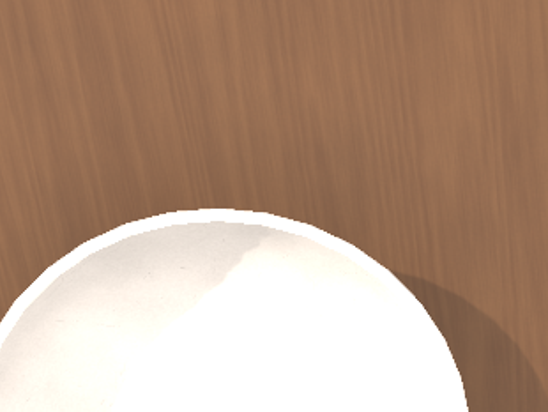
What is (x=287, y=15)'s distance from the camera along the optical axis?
0.754 ft

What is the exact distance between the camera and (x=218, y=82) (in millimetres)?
232

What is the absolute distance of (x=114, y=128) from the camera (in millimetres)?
234

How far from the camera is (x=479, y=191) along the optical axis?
0.24m

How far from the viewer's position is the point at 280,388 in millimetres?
242

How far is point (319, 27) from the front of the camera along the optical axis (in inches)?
9.07

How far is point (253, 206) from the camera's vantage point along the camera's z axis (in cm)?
23.7
